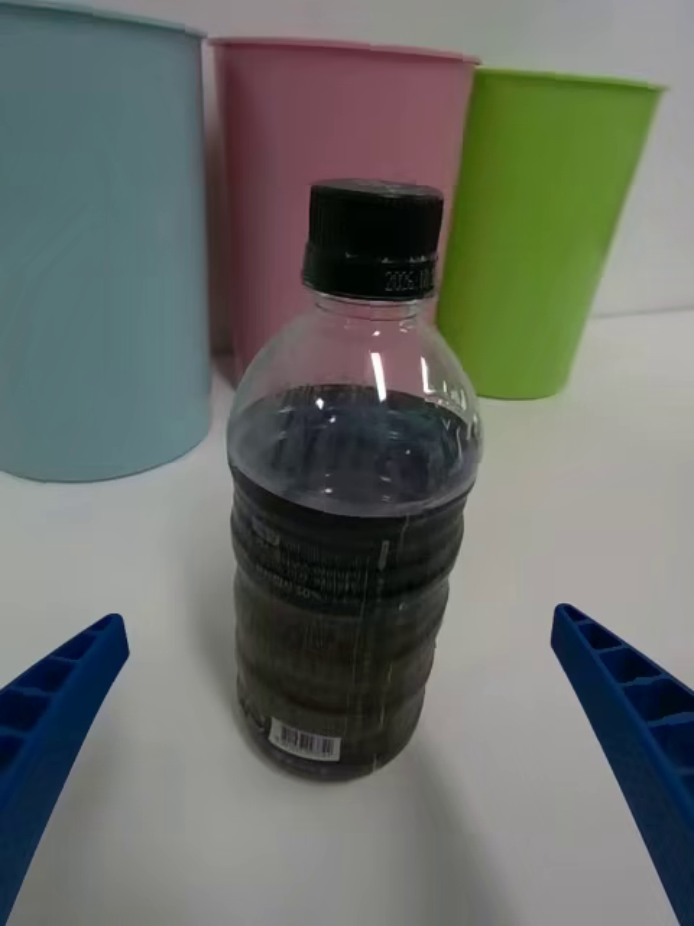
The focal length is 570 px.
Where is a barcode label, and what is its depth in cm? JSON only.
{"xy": [307, 742], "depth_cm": 17.9}
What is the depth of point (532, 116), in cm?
35.6
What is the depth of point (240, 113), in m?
0.318
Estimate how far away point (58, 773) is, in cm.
10.9
